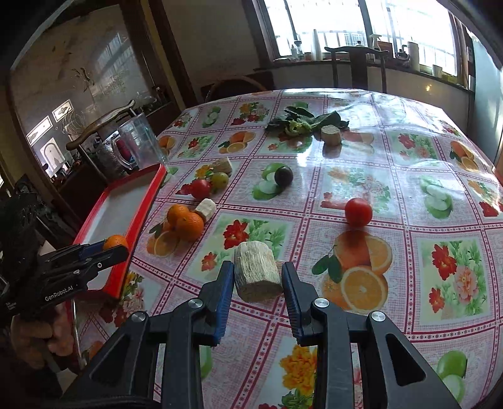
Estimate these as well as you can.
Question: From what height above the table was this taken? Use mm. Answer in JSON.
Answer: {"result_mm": 172}

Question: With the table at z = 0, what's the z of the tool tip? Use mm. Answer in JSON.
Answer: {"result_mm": 55}

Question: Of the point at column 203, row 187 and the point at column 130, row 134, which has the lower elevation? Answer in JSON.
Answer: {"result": "point at column 203, row 187"}

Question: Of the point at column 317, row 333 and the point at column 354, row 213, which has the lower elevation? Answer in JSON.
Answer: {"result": "point at column 354, row 213"}

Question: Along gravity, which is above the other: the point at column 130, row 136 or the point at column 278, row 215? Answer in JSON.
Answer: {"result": "point at column 130, row 136"}

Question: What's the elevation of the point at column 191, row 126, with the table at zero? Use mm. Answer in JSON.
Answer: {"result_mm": 29}

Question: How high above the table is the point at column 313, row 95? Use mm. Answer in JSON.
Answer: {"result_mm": 46}

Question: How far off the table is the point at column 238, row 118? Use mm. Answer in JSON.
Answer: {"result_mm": 23}

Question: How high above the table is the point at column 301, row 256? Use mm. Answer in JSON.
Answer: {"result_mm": 0}

